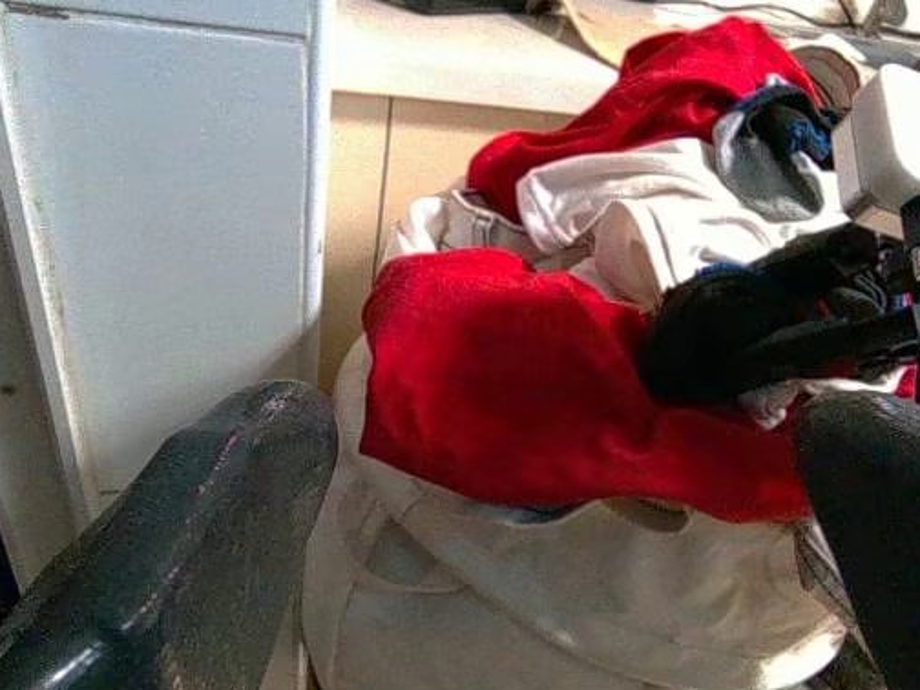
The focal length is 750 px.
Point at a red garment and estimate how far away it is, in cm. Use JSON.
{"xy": [681, 77], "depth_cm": 40.8}
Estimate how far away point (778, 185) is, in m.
0.379
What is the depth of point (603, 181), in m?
0.388
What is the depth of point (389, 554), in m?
0.384
